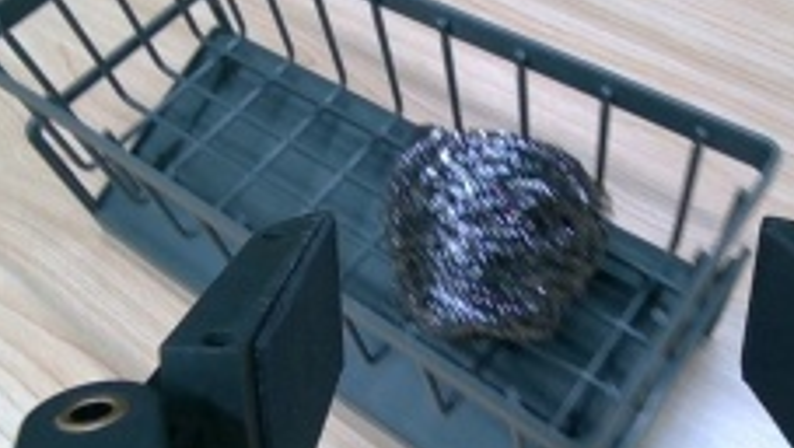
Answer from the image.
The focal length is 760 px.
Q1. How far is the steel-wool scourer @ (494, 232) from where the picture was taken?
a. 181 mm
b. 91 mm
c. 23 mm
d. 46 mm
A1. a

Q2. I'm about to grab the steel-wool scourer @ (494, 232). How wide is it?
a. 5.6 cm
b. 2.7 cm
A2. a

